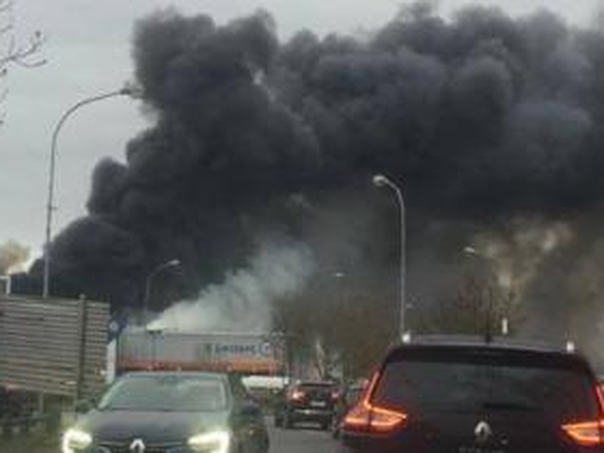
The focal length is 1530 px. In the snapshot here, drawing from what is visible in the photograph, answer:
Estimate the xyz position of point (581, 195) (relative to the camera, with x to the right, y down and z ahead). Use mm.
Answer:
(11115, -1248, 61912)

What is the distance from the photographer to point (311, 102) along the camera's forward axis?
59.4m

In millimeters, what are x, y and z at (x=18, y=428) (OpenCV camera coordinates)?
(-4994, 3557, 26733)

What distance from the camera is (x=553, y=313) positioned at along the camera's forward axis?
62.9 m

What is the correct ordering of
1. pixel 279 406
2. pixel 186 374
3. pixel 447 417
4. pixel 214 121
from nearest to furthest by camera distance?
pixel 447 417
pixel 186 374
pixel 279 406
pixel 214 121

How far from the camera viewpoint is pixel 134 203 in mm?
57618

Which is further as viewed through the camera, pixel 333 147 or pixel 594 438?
pixel 333 147

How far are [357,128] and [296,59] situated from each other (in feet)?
15.5

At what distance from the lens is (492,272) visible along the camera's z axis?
6096cm

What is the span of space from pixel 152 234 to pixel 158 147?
3.31 m

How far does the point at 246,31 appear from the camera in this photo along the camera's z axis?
61174mm

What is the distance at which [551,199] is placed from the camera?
206ft

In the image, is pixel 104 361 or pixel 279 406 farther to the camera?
pixel 279 406

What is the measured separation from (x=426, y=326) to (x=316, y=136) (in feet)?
33.6

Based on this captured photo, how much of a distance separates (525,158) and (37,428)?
35.9 meters

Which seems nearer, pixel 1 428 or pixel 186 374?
pixel 186 374

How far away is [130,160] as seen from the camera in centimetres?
5851

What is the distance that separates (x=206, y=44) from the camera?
58.9m

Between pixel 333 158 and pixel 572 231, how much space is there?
10.6 m

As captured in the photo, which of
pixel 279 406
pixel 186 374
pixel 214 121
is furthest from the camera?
pixel 214 121

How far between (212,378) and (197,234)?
43.8 metres

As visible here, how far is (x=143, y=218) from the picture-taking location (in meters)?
57.8

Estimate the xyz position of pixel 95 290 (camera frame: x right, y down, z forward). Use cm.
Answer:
(-784, 243, 5799)
